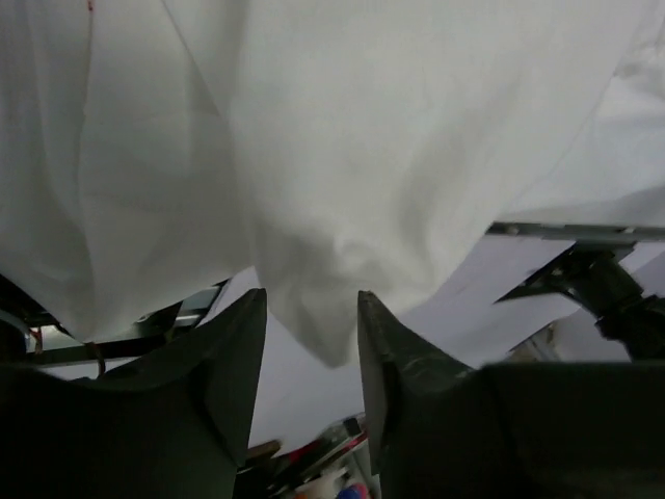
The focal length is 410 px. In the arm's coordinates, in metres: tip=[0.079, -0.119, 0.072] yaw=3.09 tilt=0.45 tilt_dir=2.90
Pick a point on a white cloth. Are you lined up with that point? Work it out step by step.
White cloth: pixel (336, 146)
Going straight down, the gripper lands at: (294, 268)
Gap right in the image ≈ 0.030 m
Gap up in the image ≈ 0.029 m
Image right, in the arm's axes = (cos(yaw), sin(yaw)) = (cos(3.09), sin(3.09)) = (-0.999, 0.052)
Image up, in the arm's axes = (-sin(yaw), cos(yaw)) = (-0.052, -0.999)
Move = gap right × image right + gap up × image up = 0.030 × (-0.999, 0.052) + 0.029 × (-0.052, -0.999) = (-0.031, -0.027) m
Goal = tip + move = (0.079, -0.119) + (-0.031, -0.027) = (0.048, -0.146) m
Length of the move = √((-0.031)² + (-0.027)²) = 0.041 m
Lined up (within 0.02 m)? 0.041 ≥ 0.02, so no
